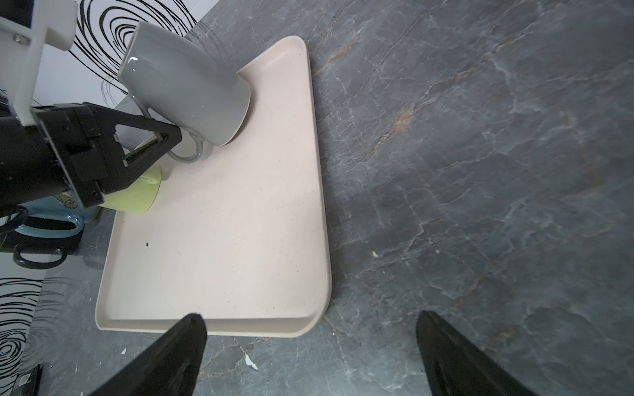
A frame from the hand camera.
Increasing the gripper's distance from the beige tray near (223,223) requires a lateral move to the right.
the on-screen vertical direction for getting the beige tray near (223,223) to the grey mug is up
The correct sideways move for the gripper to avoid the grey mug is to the right.
